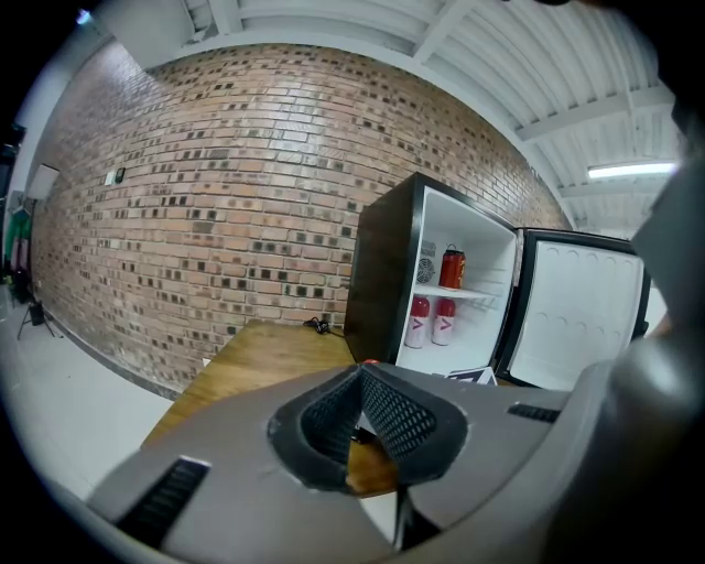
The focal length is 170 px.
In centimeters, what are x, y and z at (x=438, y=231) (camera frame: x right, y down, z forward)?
(28.8, -16.4, 52.1)

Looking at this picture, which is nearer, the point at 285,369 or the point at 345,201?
the point at 285,369

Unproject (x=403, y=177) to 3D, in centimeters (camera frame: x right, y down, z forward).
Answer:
(26.1, -54.5, 78.7)

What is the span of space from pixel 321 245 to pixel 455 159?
3.376 ft

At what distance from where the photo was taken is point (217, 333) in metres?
0.680

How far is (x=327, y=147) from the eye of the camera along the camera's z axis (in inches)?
26.54

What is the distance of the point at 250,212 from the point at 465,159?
1.347 m

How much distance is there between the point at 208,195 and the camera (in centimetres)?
57.8

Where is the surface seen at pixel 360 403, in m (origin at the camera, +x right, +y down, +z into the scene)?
(0.004, 0.084, 0.098)

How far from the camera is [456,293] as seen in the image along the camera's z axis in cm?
37.8

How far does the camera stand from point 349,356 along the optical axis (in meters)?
0.515

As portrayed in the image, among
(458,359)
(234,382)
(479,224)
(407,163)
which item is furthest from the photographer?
(407,163)

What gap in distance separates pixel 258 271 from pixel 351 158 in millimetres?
705

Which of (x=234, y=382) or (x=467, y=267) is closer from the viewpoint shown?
(x=234, y=382)

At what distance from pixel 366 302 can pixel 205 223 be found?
0.809 metres

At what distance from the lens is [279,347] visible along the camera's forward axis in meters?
0.496

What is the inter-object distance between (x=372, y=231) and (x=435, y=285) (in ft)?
0.827

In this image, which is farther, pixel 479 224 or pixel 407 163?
pixel 407 163

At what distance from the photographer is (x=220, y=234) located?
2.055 feet

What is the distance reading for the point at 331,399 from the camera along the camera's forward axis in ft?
0.240

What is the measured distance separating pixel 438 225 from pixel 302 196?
0.585m

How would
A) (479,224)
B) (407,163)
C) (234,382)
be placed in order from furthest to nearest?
(407,163)
(479,224)
(234,382)

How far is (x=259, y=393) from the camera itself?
68mm
